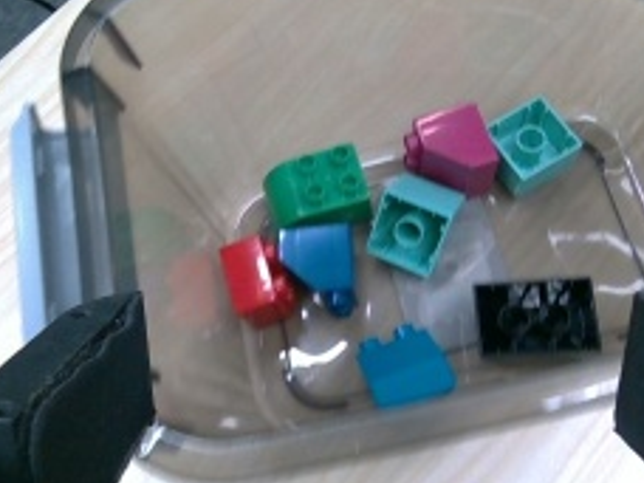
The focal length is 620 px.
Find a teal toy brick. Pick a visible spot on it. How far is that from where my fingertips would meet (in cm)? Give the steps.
Where the fingertips would meet: pixel (384, 337), depth: about 11.4 cm
Teal toy brick: pixel (538, 148), depth: about 27.5 cm
Ahead = object depth - fingertip depth = 27.5 - 11.4 = 16.1 cm
Right of the fingertips: about 8.3 cm
Down from the fingertips: about -7.4 cm
Straight-line distance = sqrt(ahead^2 + right^2 + down^2) = sqrt(16.1^2 + 8.3^2 + (-7.4)^2) = 19.6 cm
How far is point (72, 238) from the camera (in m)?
0.177
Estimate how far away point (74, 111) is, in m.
0.186
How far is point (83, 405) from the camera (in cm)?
7.7
